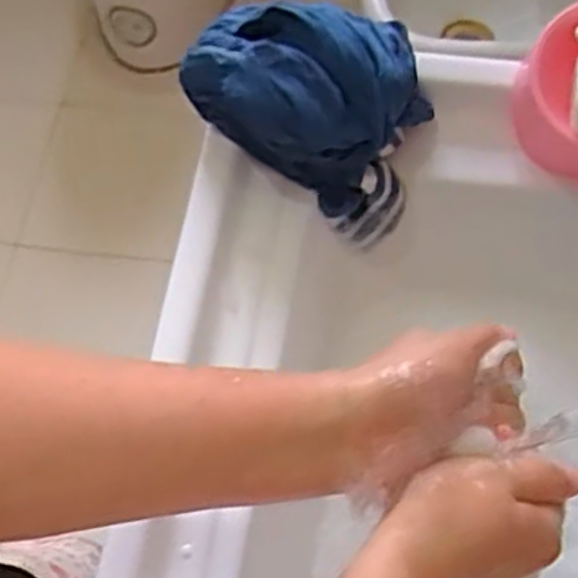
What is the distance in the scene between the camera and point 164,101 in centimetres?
168.3

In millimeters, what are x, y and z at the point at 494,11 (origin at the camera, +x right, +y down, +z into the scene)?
(337, -454, 1386)

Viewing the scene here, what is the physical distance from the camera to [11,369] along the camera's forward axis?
32.8cm

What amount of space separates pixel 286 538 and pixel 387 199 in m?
0.25

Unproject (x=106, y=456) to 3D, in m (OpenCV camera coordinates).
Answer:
(-0.073, 0.067, 0.337)

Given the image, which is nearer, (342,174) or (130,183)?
(342,174)

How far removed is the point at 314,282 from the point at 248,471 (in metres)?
0.28

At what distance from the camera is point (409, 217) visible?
2.034 ft

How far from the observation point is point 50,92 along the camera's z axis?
1.71m

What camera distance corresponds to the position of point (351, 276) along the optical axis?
629 mm

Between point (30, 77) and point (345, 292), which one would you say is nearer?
point (345, 292)

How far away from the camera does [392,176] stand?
1.965ft

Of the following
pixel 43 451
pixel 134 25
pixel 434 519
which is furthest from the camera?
pixel 134 25

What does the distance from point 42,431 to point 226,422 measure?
0.245 ft

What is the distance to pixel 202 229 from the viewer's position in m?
0.57

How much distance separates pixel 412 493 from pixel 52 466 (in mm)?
154

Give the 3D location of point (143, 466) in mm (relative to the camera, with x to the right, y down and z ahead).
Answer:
(-60, 73, 345)

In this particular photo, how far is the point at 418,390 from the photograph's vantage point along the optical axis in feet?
1.24

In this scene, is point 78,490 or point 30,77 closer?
point 78,490

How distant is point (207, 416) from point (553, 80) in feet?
1.19

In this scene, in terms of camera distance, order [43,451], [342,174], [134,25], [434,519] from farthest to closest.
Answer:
[134,25] → [342,174] → [434,519] → [43,451]

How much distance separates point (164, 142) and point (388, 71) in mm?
1177

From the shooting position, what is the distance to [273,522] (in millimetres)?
566
